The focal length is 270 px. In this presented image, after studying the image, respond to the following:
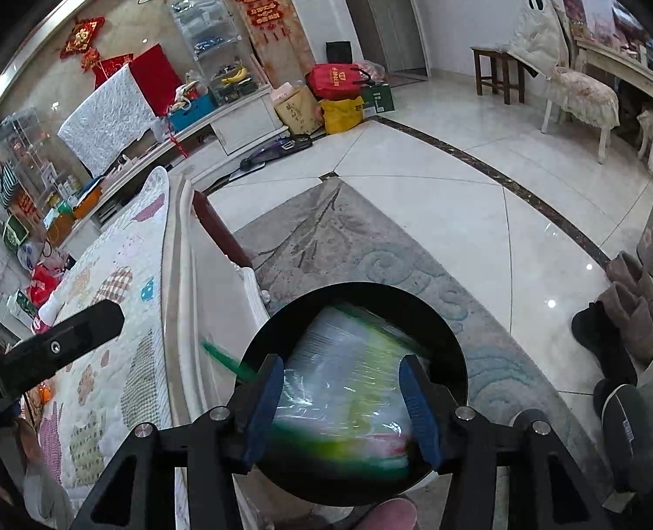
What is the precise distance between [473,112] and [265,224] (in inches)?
66.12

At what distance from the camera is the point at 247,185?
5.056ft

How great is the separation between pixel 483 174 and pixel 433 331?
1118 millimetres

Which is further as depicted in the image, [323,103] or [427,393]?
[323,103]

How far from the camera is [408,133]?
144.7cm

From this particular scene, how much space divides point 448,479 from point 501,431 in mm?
561

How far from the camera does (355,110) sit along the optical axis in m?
1.615

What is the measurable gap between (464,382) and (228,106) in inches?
70.48

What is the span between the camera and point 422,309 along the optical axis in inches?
9.20

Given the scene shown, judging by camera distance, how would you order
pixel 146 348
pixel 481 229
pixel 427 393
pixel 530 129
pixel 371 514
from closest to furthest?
pixel 427 393, pixel 146 348, pixel 371 514, pixel 481 229, pixel 530 129

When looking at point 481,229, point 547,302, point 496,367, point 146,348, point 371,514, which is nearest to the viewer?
point 146,348

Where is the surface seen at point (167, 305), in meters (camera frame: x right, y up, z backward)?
(-0.154, -0.035, -0.227)

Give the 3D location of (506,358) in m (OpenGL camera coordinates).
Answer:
(0.447, -0.222, -0.528)

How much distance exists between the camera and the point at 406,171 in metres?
1.168

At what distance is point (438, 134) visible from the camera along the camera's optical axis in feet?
4.503

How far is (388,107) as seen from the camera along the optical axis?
1.792 metres

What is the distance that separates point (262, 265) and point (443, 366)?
87.1 centimetres

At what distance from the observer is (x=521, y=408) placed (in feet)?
1.430

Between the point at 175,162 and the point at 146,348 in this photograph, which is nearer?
the point at 146,348

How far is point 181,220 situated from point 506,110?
231.0 centimetres

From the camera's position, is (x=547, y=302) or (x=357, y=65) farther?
(x=357, y=65)

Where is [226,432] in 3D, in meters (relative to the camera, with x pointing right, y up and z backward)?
(-0.031, -0.050, -0.066)

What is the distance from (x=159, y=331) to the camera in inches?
7.85
